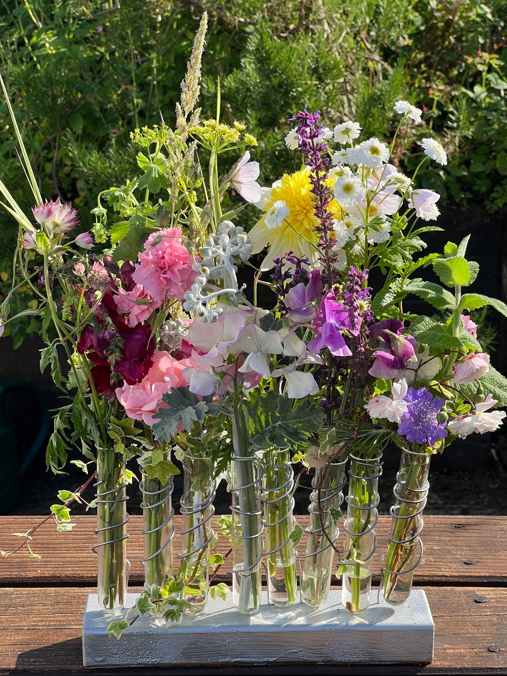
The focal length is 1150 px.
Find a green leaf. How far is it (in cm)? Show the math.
Position in the image: (281, 420)
Edge pixels: (250, 419), (323, 421)
Apparent span = √((323 - 250)² + (421 - 419)²) = 73 px
Actual span ≈ 5.5 cm
Depth = focal length × actual span / apparent span = 1150 × 5.5 / 73 = 86.6 cm
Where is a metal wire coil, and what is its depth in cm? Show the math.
Position in the image: (161, 502)
Edge pixels: (141, 467), (157, 555)
Apparent span = √((157 - 141)² + (555 - 467)²) = 89 px
Actual span ≈ 7.2 cm
Depth = focal length × actual span / apparent span = 1150 × 7.2 / 89 = 93.0 cm
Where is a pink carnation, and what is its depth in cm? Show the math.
Position in the image: (154, 387)
Edge pixels: (127, 414), (187, 358)
Apparent span = √((187 - 127)² + (414 - 358)²) = 82 px
Actual span ≈ 6.2 cm
Depth = focal length × actual span / apparent span = 1150 × 6.2 / 82 = 87.0 cm
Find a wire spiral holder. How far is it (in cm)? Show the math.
Position in the image: (246, 531)
Edge pixels: (245, 457), (246, 612)
Apparent span = √((246 - 245)² + (612 - 457)²) = 155 px
Actual span ≈ 12.5 cm
Depth = focal length × actual span / apparent span = 1150 × 12.5 / 155 = 92.7 cm
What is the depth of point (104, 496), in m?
0.929
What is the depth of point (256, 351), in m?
0.836
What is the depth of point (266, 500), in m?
0.930
